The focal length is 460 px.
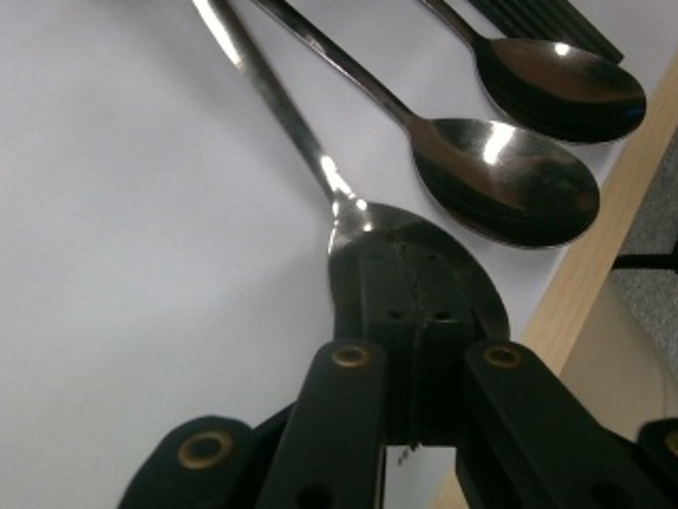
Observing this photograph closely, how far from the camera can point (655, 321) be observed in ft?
3.450

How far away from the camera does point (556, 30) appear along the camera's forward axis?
0.151 meters

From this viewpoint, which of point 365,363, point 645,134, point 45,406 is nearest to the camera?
point 365,363

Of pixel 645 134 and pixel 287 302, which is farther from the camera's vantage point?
pixel 645 134

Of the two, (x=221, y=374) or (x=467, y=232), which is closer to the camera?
(x=221, y=374)

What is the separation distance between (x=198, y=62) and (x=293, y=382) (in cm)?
8.3

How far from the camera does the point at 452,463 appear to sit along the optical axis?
0.297 feet

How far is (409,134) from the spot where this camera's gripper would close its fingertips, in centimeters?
4.4

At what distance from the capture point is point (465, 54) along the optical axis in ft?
0.468

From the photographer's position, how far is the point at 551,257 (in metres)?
0.131

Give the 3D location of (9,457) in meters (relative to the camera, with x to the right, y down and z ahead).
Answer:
(-0.061, 0.038, 0.087)

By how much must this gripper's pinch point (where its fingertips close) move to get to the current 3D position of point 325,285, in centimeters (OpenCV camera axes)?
(-1.7, 0.0, -0.8)

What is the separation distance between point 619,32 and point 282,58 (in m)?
0.129

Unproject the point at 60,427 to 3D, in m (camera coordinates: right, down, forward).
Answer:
(-0.054, 0.033, 0.090)

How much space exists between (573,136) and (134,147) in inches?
4.56

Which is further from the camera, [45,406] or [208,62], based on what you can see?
[208,62]

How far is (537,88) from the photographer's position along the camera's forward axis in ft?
0.440

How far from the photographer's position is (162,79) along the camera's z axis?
0.114 metres

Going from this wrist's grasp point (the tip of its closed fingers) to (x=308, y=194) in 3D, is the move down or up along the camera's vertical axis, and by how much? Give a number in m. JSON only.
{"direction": "up", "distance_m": 0.023}

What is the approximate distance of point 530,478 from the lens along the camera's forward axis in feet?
0.165

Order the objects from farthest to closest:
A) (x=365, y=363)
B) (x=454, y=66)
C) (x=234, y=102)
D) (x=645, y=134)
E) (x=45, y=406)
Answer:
(x=645, y=134), (x=454, y=66), (x=234, y=102), (x=45, y=406), (x=365, y=363)

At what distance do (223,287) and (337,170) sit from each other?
0.135 feet

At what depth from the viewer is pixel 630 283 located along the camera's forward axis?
1.060m

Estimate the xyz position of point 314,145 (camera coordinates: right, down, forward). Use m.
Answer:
(-0.006, -0.028, 0.118)

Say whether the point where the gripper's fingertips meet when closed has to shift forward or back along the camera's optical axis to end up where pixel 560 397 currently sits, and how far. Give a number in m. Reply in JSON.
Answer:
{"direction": "back", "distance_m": 0.053}

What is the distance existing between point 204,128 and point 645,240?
48.88 inches

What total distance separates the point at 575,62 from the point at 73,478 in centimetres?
16.7
